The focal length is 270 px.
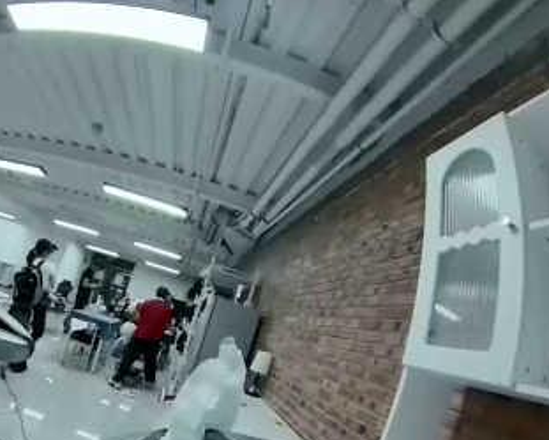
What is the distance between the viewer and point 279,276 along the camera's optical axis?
270.9 centimetres

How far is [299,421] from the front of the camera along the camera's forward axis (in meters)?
1.32

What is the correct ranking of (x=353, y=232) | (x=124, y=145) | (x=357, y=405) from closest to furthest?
(x=357, y=405) → (x=353, y=232) → (x=124, y=145)

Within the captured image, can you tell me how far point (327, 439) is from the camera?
1.06m

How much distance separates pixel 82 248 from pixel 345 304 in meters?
4.50

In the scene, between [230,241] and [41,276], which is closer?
[41,276]

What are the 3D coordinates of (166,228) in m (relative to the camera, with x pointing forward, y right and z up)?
(4.080, -1.695, -0.085)

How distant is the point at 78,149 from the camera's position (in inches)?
112.98

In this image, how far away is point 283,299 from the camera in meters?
2.39

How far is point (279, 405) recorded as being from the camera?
1.58m

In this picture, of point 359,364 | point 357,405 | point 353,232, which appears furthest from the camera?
point 353,232

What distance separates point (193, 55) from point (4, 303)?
273.4cm

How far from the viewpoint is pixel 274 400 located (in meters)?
1.68

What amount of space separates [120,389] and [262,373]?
198.9 cm

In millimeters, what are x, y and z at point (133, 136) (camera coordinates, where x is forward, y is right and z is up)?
(2720, -1466, 990)

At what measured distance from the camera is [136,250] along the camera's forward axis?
4.14 meters

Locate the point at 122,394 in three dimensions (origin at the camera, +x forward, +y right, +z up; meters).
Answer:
(2.272, -1.703, -1.990)

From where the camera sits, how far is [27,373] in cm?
165.2

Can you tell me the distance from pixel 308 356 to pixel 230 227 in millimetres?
2316

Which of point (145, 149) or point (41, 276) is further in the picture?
point (145, 149)

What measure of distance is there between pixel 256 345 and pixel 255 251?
66.57 inches

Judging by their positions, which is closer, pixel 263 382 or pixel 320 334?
pixel 320 334

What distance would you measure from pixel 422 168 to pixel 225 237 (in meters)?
2.81
